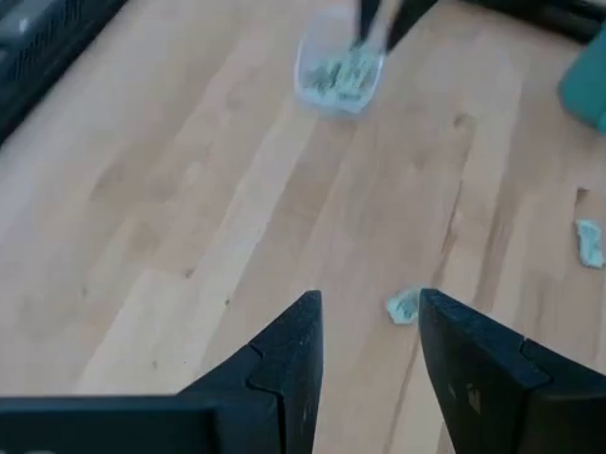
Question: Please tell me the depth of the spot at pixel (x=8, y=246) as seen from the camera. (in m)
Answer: 0.416m

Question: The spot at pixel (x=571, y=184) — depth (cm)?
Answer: 48.0cm

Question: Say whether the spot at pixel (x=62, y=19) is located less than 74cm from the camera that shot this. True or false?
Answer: True

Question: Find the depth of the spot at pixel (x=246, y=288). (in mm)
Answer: 412mm

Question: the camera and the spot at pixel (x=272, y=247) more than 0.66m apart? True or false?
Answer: False

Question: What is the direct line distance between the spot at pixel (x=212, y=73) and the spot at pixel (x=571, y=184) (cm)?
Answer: 46.2cm

